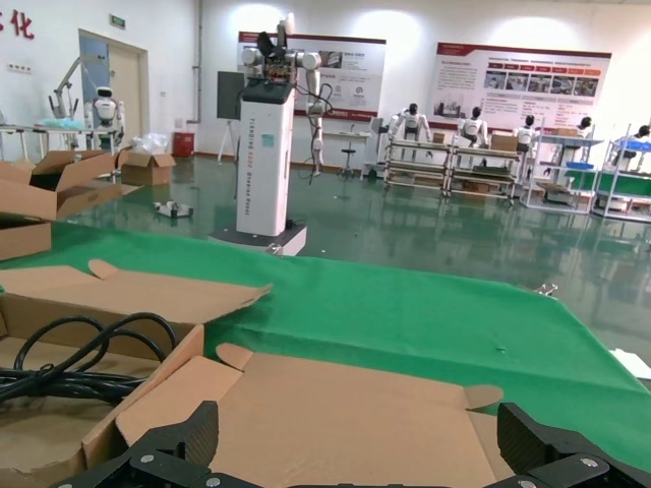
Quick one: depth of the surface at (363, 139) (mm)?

About 6479 millimeters

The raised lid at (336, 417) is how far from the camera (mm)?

About 374 millimeters

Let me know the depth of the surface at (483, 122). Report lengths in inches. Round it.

About 231 inches

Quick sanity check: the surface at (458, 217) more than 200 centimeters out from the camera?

Yes

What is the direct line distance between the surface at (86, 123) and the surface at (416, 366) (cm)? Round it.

About 544 centimeters

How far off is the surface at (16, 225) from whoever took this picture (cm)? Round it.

About 69 centimeters

